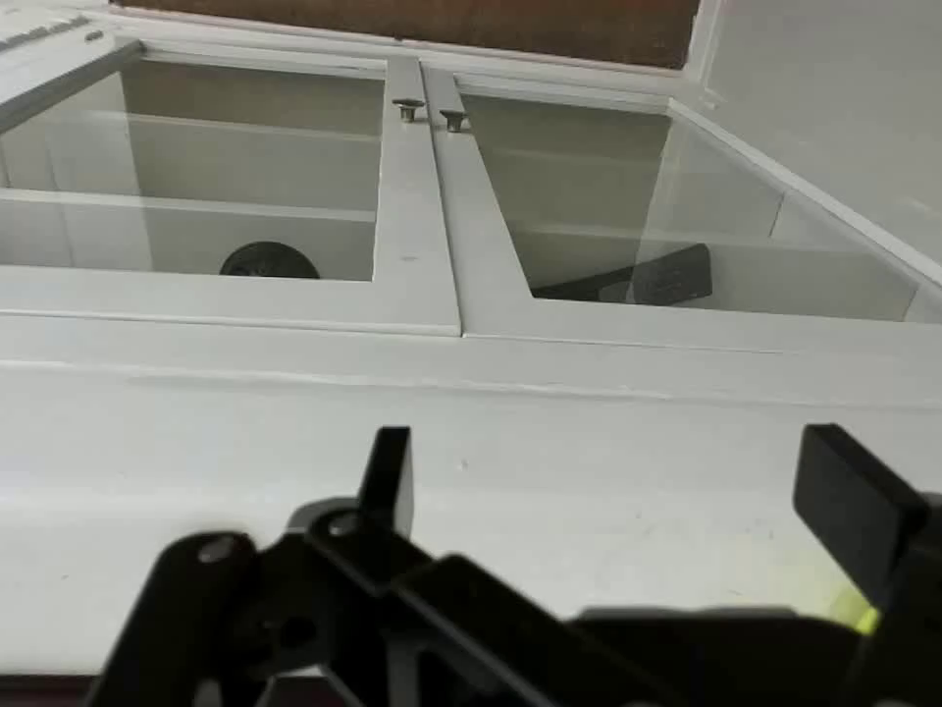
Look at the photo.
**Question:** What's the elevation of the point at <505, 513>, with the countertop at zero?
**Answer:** about 0 mm

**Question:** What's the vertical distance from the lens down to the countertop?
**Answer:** about 223 mm

